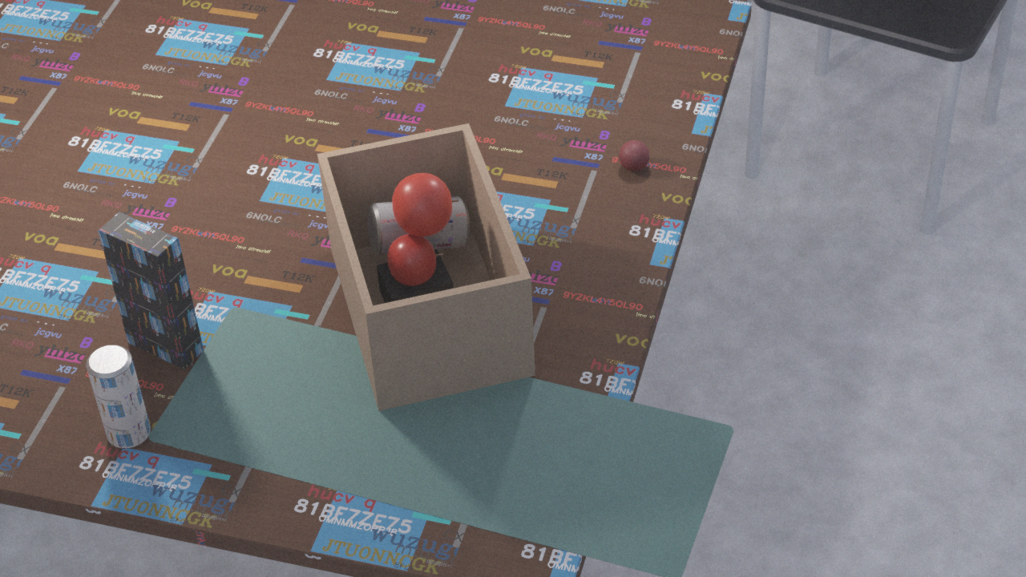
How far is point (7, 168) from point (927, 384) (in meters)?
1.706

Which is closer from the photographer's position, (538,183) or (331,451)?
(331,451)

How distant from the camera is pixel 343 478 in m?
2.171

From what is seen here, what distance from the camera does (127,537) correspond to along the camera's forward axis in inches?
125.41

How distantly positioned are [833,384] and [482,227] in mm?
1221

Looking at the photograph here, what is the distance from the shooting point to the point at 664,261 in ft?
7.926

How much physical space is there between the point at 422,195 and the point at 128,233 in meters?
0.359

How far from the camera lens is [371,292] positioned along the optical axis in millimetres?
2390

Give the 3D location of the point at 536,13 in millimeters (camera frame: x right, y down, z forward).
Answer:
(36, -424, 2817)

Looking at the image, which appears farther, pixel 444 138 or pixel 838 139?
pixel 838 139

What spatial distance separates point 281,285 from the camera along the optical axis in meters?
2.410

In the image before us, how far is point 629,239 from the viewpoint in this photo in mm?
2449

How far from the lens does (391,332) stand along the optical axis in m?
2.159

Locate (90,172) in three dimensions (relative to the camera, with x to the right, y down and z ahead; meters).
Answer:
(-0.597, -0.164, 2.587)

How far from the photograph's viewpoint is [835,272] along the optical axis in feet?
11.773

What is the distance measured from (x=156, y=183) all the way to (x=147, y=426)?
0.473 m

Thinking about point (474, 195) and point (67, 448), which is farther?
point (474, 195)

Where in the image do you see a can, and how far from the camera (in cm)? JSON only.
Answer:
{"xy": [119, 396], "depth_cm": 214.8}
